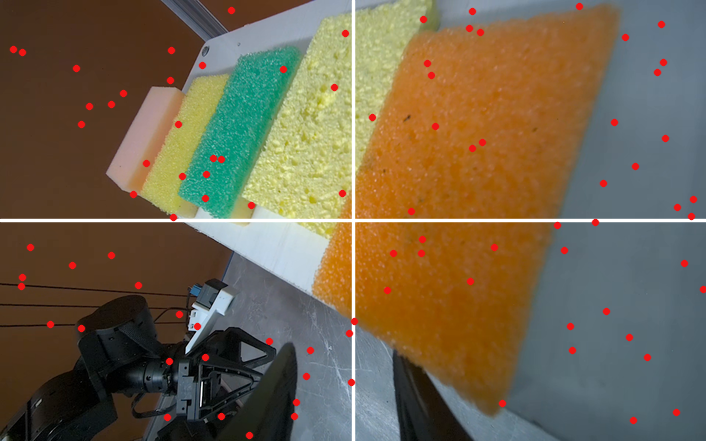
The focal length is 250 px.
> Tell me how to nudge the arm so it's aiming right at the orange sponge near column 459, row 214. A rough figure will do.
4 centimeters right, then 5 centimeters up
